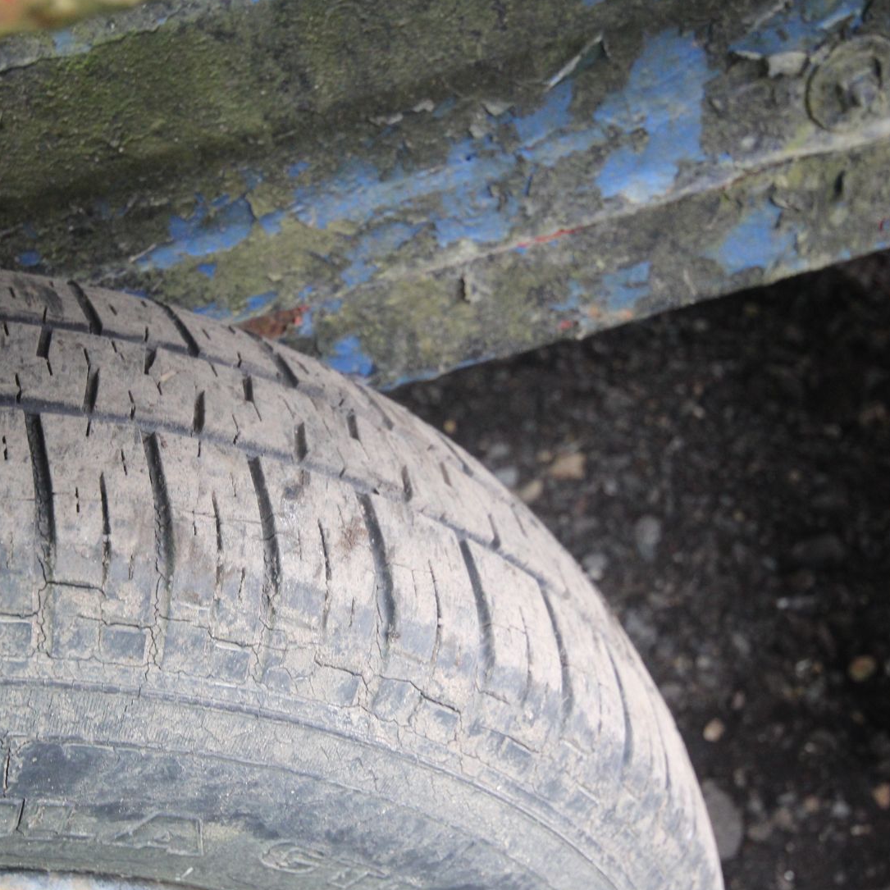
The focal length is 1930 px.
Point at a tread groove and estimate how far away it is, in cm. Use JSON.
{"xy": [163, 525], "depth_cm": 37.3}
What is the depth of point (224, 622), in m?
0.373
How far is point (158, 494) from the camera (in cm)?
37.6
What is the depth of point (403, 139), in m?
0.450
